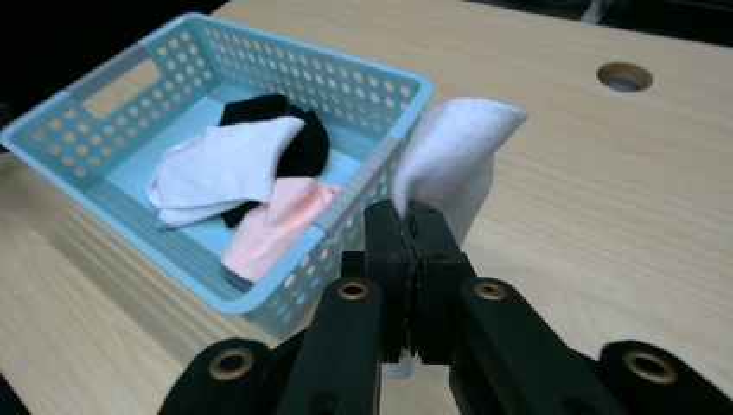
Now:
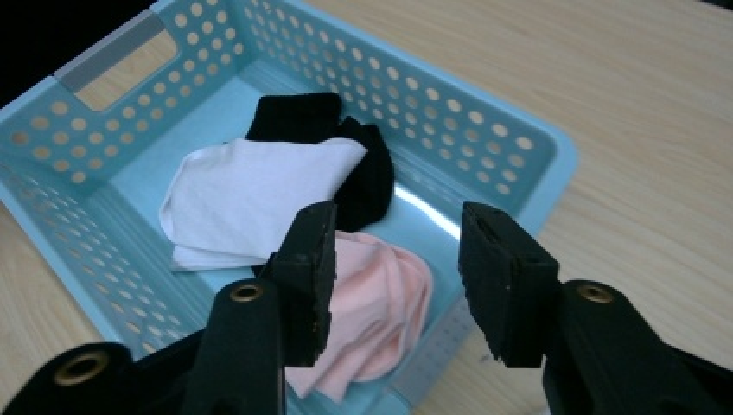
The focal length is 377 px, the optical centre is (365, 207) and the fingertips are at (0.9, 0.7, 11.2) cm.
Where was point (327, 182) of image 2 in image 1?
[275, 143]
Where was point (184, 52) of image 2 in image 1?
[164, 75]
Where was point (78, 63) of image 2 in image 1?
[84, 80]
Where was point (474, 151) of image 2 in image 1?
[380, 111]
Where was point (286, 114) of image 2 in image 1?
[244, 111]
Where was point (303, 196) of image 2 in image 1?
[258, 154]
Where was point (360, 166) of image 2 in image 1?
[301, 134]
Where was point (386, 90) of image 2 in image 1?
[315, 80]
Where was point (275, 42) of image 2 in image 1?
[235, 64]
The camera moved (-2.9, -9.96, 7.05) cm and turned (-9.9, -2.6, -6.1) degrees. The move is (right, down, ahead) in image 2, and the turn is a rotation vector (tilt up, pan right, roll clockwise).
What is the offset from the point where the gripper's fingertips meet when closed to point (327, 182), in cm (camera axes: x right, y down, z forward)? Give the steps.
Same point in image 1: (275, 143)
Lens distortion: small
With the camera's turn undone = (275, 143) rotated by (9.9, 2.6, 6.1) degrees = (300, 65)
Disparity in y = 65 − 182 = -117 px
Pixels from centre = 65 − 207 = -142 px
Depth = (focal length × move down − pixels from centre × move ahead) / disparity = (377 × (-9.96) − (-142) × 7.05) / (-117) = (-3754.92 − (-1001.1)) / (-117) = -2753.82 / (-117) = 23.5 cm
Right of the camera = (x − centre x) × depth / focal length = (327 − 365) × 23.5 / 377 = -2.4 cm
Down from the camera = (y − centre y) × depth / focal length = (182 − 207) × 23.5 / 377 = -1.6 cm
Offset = (right, down, depth) − fingertips = (-2.4, -1.6, 23.5) − (0.9, 0.7, 11.2) = (-3.3, -2.3, 12.3) cm
Would closing now pinch that exact spot? no
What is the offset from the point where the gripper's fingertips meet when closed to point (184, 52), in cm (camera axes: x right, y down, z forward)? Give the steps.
Same point in image 1: (164, 75)
Lens distortion: small
With the camera's turn undone = (164, 75) rotated by (9.9, 2.6, 6.1) degrees = (189, -21)
Disparity in y = -21 − 52 = -73 px
Pixels from centre = -21 − 207 = -228 px
Depth = (focal length × move down − pixels from centre × move ahead) / disparity = (377 × (-9.96) − (-228) × 7.05) / (-73) = (-3754.92 − (-1607.4)) / (-73) = -2147.52 / (-73) = 29.4 cm
Right of the camera ≈ -14.3 cm
Down from the camera ≈ -12.1 cm
Offset = (right, down, depth) − fingertips = (-14.3, -12.1, 29.4) − (0.9, 0.7, 11.2) = (-15.2, -12.8, 18.2) cm
Would closing now pinch that exact spot? no
